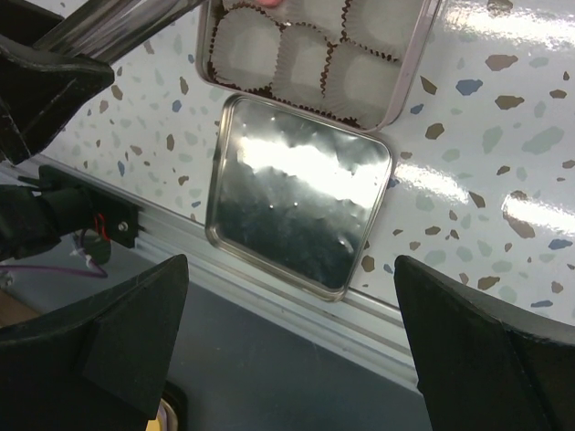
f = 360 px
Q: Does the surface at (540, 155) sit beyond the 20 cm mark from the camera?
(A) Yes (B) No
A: A
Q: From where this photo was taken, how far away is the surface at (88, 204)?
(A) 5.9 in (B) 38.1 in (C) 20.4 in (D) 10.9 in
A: C
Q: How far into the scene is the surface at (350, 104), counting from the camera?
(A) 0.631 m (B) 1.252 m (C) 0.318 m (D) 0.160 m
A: C
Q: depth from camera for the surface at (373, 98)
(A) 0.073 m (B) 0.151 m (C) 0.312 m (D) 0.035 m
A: C
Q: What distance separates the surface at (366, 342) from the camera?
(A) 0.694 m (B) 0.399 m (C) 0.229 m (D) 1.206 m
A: B
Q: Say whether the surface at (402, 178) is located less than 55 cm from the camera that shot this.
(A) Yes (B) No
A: A
